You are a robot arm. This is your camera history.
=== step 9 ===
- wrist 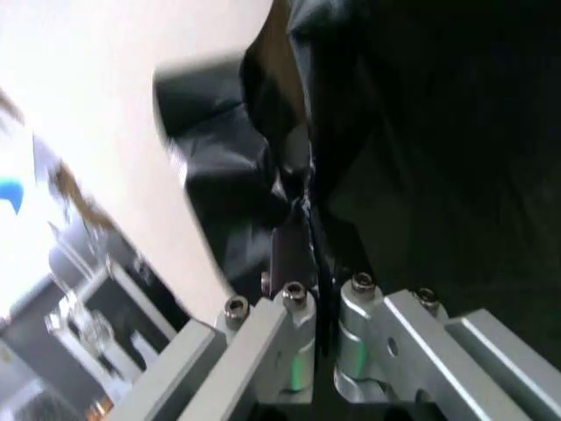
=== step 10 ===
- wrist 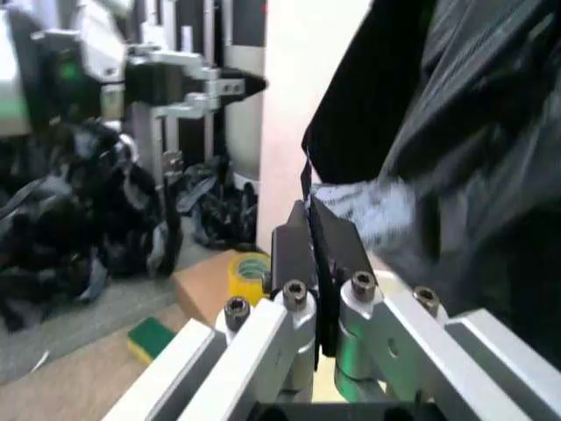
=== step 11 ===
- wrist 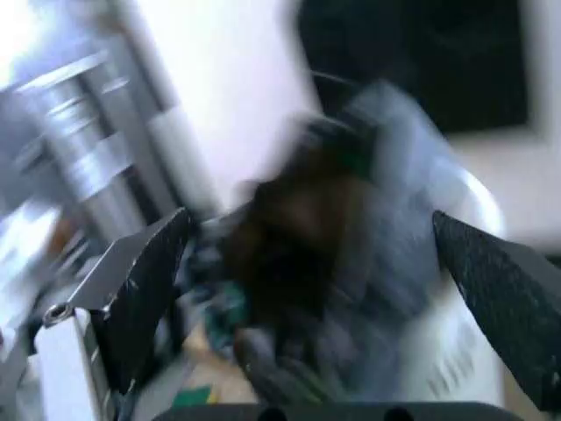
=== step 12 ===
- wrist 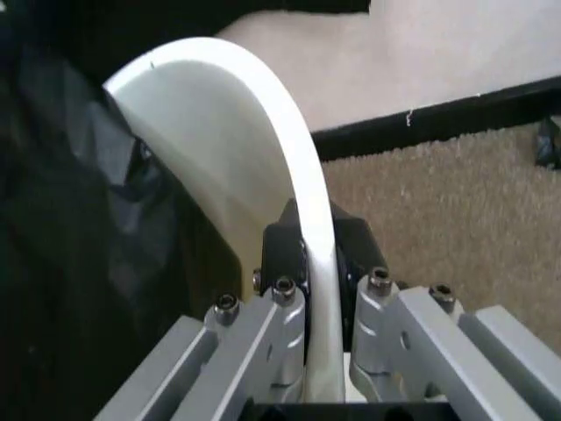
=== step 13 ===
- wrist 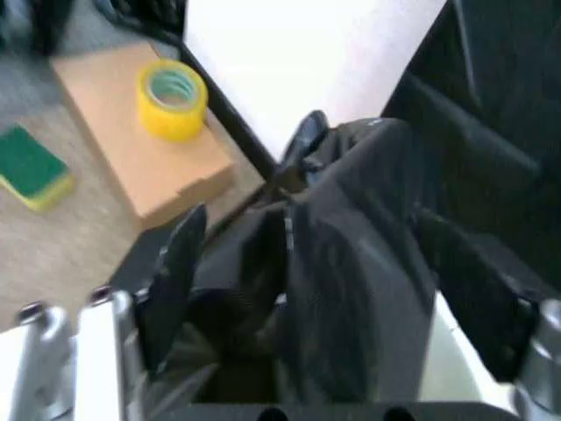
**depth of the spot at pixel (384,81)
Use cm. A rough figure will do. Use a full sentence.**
The range from the camera to the spot at pixel (384,81) is 39 centimetres.

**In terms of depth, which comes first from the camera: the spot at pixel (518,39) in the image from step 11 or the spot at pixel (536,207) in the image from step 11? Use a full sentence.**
Out of the spot at pixel (518,39) in the image from step 11 and the spot at pixel (536,207) in the image from step 11, closest to the camera is the spot at pixel (518,39) in the image from step 11.

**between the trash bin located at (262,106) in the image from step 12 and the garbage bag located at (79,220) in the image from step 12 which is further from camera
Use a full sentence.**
Measured from the camera, the farther of the trash bin located at (262,106) in the image from step 12 and the garbage bag located at (79,220) in the image from step 12 is the garbage bag.

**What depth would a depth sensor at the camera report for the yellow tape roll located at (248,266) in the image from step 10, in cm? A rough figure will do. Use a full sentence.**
The yellow tape roll located at (248,266) in the image from step 10 has a depth from the camera of 72 centimetres.

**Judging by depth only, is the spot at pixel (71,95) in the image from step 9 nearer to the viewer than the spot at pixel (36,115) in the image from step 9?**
yes

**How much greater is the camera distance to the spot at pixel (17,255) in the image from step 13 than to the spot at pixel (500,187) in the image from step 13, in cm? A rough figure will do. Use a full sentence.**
Relative to the spot at pixel (500,187) in the image from step 13, the spot at pixel (17,255) in the image from step 13 is further back by 9 centimetres.

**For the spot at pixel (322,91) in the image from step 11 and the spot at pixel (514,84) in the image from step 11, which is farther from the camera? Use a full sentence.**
Of the spot at pixel (322,91) in the image from step 11 and the spot at pixel (514,84) in the image from step 11, the one farther from the camera is the spot at pixel (322,91) in the image from step 11.

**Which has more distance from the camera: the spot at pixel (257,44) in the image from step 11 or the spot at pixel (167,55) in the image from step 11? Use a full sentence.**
Of the spot at pixel (167,55) in the image from step 11 and the spot at pixel (257,44) in the image from step 11, the one sitting further away is the spot at pixel (167,55) in the image from step 11.

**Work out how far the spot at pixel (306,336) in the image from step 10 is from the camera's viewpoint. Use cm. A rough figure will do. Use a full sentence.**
The camera sees the spot at pixel (306,336) in the image from step 10 at a depth of 8 centimetres.

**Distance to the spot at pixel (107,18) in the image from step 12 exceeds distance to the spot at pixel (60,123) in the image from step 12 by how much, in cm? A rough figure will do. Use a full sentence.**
The depth of the spot at pixel (107,18) in the image from step 12 exceeds that of the spot at pixel (60,123) in the image from step 12 by 8 centimetres.

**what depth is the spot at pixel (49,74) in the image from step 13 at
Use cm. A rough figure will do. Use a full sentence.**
The depth of the spot at pixel (49,74) in the image from step 13 is 55 centimetres.

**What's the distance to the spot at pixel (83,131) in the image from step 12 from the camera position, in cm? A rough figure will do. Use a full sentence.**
As far as I can tell, the spot at pixel (83,131) in the image from step 12 is 17 centimetres from the camera.

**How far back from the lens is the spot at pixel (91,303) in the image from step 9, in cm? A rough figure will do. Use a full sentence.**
The distance between the lens and the spot at pixel (91,303) in the image from step 9 is 97 centimetres.

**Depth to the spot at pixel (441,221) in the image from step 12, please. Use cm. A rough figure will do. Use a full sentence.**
The spot at pixel (441,221) in the image from step 12 sits 36 centimetres from the camera.

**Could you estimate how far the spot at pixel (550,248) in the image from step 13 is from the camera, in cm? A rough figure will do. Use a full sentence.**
In camera coordinates, the spot at pixel (550,248) in the image from step 13 has a depth of 29 centimetres.

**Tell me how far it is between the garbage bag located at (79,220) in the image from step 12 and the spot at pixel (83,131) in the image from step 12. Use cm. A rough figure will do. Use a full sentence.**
The spot at pixel (83,131) in the image from step 12 lies at a distance from the garbage bag located at (79,220) in the image from step 12 of about 4 centimetres.

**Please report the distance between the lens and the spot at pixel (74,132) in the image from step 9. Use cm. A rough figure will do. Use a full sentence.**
The z-distance from the camera to the spot at pixel (74,132) in the image from step 9 is 52 centimetres.

